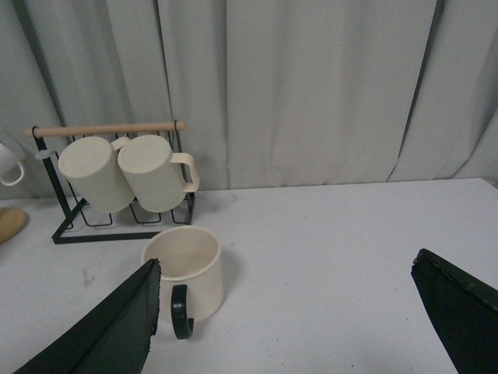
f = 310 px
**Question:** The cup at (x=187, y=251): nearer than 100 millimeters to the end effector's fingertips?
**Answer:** Nope

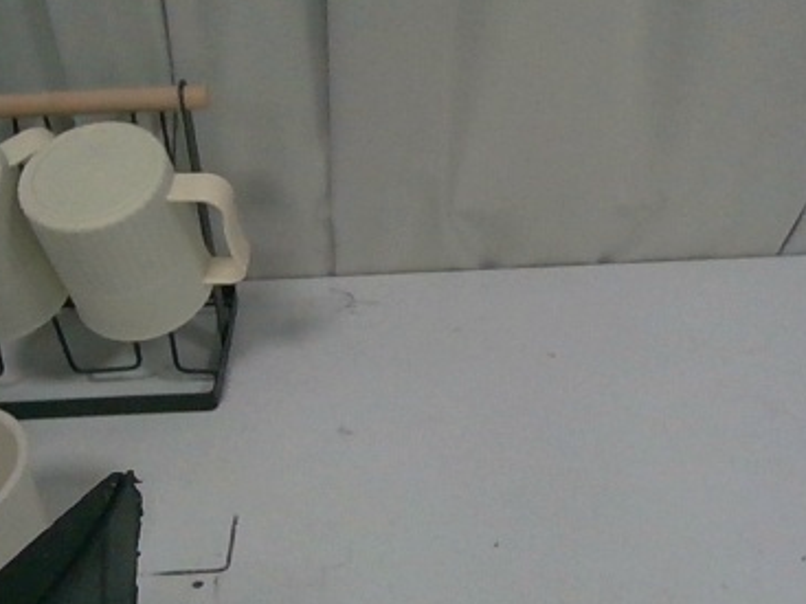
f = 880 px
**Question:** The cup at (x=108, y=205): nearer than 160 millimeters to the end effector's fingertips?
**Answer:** Nope

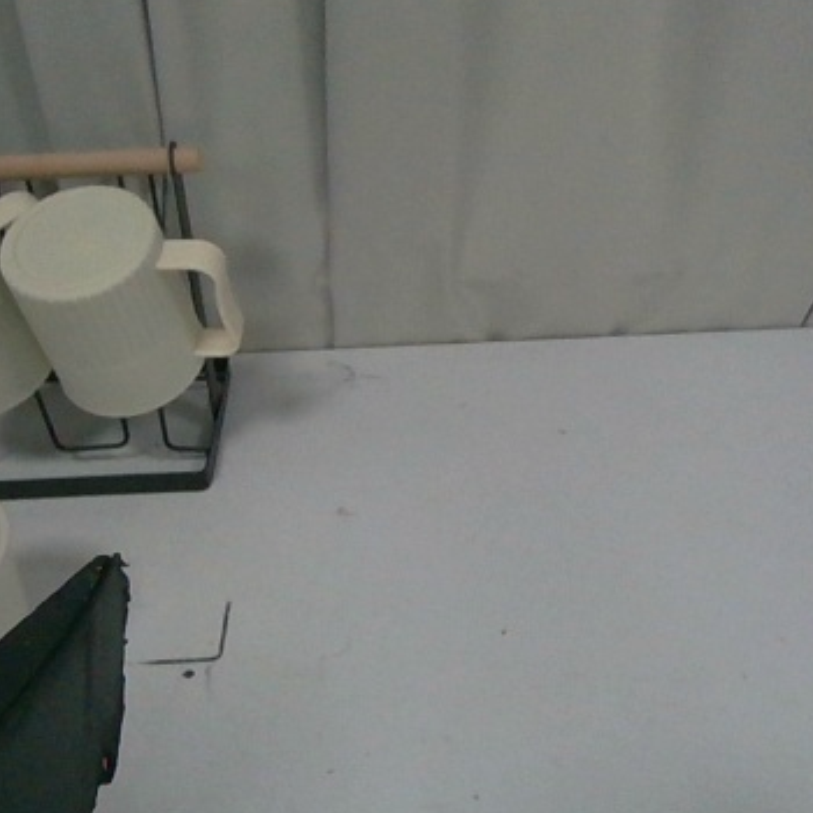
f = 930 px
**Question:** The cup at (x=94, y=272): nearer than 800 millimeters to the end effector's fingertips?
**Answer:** Yep

